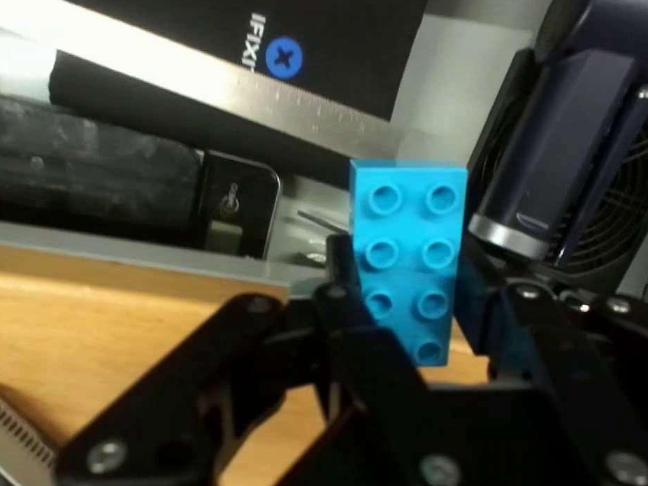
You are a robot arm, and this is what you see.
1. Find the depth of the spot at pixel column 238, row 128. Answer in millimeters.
That's 334 mm.
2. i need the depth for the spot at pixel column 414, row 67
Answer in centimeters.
Looks like 35.8 cm.
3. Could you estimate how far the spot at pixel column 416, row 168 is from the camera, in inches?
About 5.9 in.
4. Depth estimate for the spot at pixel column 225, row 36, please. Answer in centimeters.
I'd say 31.7 cm.
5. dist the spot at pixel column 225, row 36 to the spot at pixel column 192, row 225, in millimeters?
approx 123 mm
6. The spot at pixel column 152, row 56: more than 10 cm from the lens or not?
yes
